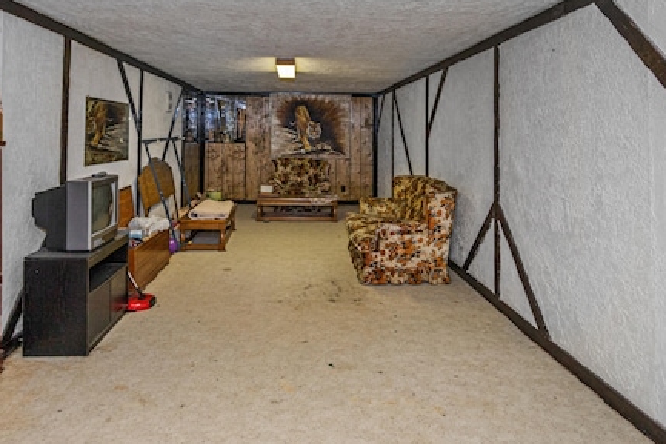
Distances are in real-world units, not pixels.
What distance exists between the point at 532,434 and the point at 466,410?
34 cm

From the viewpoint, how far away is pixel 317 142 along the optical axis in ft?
33.2

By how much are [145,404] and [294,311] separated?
168 cm

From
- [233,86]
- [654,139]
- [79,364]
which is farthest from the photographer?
[233,86]

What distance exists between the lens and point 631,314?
8.82ft

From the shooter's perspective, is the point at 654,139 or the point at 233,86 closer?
the point at 654,139

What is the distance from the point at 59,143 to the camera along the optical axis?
3901mm

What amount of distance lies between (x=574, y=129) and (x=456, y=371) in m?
1.66

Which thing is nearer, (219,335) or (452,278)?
(219,335)

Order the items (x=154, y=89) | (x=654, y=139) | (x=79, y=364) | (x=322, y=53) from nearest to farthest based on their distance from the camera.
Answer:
(x=654, y=139) → (x=79, y=364) → (x=322, y=53) → (x=154, y=89)

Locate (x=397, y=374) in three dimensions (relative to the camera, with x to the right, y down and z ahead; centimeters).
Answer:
(39, 93, 319)

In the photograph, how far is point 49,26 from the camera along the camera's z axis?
361 centimetres

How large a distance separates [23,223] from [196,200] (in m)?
4.58

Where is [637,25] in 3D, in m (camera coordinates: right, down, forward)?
(1.52, -0.99, 2.55)

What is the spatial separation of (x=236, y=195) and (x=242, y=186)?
230 millimetres

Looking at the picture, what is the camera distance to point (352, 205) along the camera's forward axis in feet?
34.2

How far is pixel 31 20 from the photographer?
3.36m

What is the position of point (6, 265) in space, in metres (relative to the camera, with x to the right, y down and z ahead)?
(-2.16, 0.28, 3.29)

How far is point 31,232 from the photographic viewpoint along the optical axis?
3574 millimetres

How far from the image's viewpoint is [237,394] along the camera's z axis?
2895mm

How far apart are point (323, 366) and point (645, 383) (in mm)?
1726

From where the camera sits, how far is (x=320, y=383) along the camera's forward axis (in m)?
3.05

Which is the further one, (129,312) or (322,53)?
(322,53)
